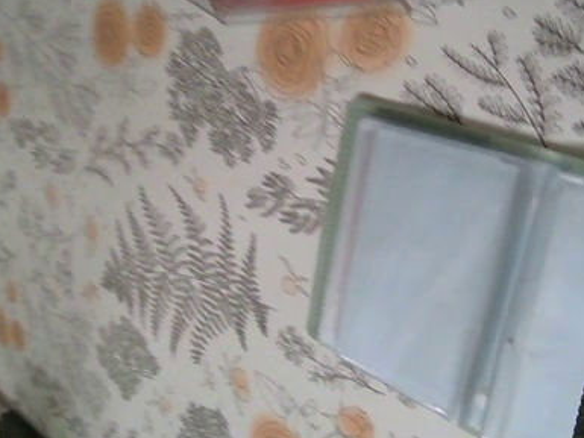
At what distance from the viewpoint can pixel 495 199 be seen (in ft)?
0.62

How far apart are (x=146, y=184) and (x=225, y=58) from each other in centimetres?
9.8

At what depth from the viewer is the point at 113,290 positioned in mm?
383

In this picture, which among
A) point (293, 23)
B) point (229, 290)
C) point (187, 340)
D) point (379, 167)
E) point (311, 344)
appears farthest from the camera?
point (187, 340)

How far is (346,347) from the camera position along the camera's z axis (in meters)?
0.25

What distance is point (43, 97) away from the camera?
16.25 inches

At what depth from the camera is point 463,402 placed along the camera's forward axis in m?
0.21

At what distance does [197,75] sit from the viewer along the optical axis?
0.29 m

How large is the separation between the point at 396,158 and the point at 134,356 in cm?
24.5

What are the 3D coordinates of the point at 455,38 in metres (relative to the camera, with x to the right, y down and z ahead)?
(0.055, -0.060, 0.196)

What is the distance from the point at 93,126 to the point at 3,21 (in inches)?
5.98

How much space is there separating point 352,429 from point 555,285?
11.6 centimetres

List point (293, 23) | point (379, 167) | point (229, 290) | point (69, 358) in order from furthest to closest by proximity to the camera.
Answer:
point (69, 358), point (229, 290), point (293, 23), point (379, 167)

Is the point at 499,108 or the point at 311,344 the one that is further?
the point at 311,344

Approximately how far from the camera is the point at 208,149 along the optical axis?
294mm

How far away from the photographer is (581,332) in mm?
178

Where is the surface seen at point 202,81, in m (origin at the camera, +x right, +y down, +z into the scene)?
(-0.044, -0.068, 0.289)

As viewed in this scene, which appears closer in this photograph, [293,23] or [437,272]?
[437,272]

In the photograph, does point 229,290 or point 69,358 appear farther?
point 69,358

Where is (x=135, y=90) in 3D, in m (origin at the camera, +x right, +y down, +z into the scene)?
(-0.089, -0.073, 0.331)

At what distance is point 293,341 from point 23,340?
1.084 ft

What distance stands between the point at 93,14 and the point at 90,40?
0.02 metres

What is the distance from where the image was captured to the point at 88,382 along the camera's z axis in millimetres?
427
